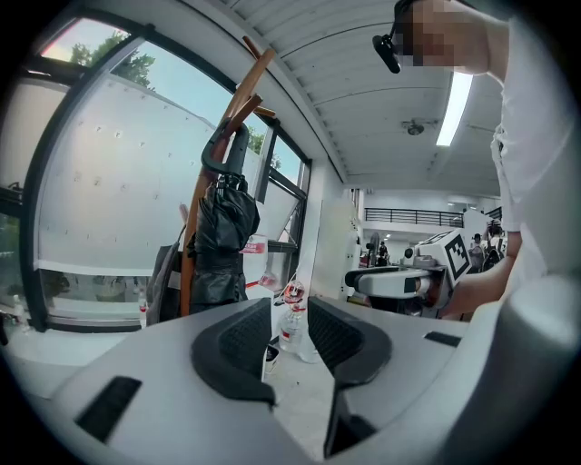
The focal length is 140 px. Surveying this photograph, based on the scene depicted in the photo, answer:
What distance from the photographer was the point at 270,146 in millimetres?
1329

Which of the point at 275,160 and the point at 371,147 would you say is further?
the point at 371,147

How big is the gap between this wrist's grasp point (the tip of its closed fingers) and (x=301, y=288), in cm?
182.5

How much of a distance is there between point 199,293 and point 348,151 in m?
2.66

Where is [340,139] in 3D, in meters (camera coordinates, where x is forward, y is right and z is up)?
(1.834, 0.768, 1.452)

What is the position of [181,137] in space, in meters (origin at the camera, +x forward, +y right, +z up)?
(0.712, -0.800, 0.687)

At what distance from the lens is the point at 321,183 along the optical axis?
2.02 metres

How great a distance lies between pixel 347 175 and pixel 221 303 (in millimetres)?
3243

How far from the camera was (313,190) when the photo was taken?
2078mm

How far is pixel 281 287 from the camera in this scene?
213.1 centimetres

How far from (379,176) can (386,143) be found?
100.9 cm

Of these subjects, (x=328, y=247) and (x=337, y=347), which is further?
(x=328, y=247)

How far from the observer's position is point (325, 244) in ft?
5.82

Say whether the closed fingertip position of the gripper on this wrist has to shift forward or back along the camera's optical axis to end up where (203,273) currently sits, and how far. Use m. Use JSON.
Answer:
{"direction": "forward", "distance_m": 0.036}

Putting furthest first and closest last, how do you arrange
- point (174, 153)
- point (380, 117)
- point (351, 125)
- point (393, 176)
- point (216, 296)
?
1. point (393, 176)
2. point (351, 125)
3. point (380, 117)
4. point (174, 153)
5. point (216, 296)

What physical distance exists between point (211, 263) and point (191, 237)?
0.06 meters

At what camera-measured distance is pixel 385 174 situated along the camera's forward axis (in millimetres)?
2465

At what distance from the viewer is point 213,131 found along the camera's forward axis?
910mm

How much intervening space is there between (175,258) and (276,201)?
1.57 metres

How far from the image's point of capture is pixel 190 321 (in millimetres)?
67

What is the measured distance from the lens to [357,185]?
2815mm

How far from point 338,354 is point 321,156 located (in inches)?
97.04

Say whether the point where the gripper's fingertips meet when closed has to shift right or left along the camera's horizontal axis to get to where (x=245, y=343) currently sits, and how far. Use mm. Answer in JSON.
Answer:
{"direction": "left", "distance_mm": 41}

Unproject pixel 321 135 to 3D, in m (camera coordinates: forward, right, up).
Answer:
(1.657, 0.420, 1.347)

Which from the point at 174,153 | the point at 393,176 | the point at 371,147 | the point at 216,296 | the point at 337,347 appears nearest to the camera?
the point at 337,347

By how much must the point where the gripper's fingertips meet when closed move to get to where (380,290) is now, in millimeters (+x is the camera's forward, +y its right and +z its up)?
(26, 95, -14)

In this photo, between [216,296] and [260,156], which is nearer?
[216,296]
